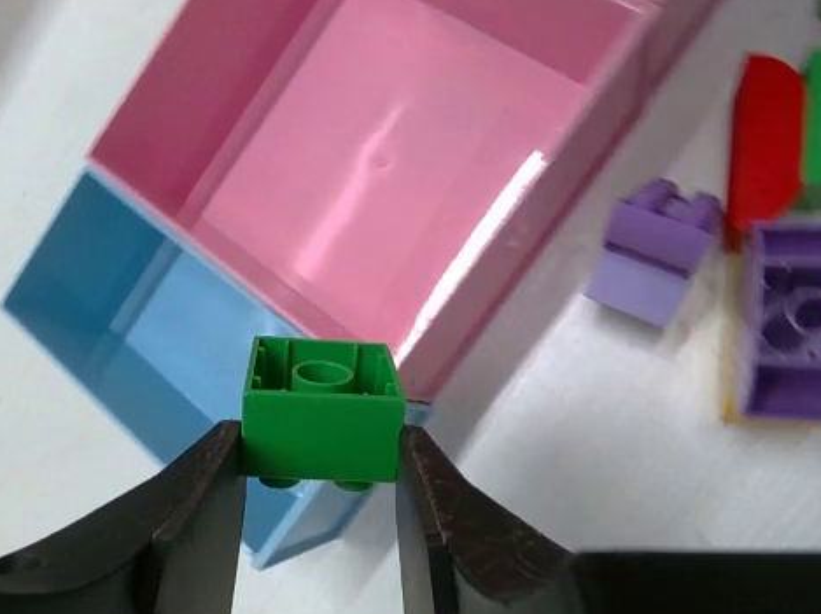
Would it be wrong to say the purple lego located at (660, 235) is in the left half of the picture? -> Yes.
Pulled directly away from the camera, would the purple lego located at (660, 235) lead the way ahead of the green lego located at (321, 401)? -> Yes.
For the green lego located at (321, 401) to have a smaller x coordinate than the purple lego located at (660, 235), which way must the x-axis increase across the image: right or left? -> Right.
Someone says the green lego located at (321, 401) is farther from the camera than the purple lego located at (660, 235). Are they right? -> No.
